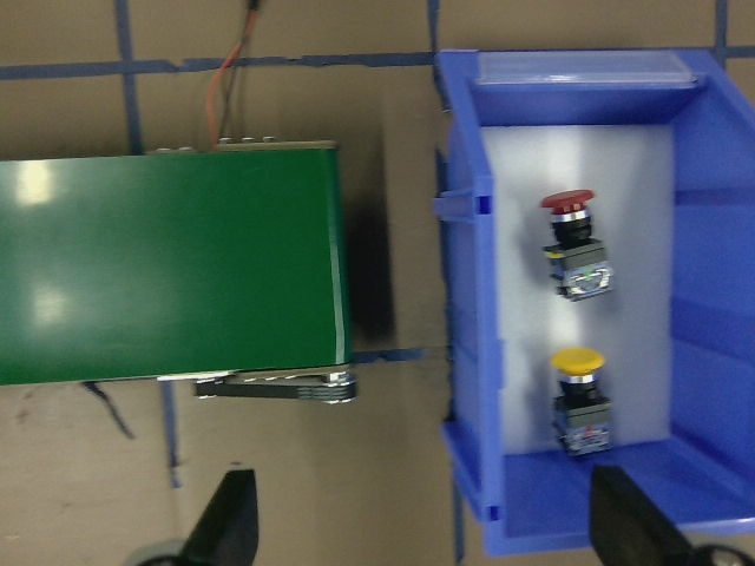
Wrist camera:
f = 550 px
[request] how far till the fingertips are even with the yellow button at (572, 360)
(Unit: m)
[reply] Around 0.259 m
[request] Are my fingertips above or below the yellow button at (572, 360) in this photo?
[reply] Below
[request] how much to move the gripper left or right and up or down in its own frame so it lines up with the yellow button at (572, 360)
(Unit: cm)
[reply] Right by 13.5 cm, down by 3.0 cm
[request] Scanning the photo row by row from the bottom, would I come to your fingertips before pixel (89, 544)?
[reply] No
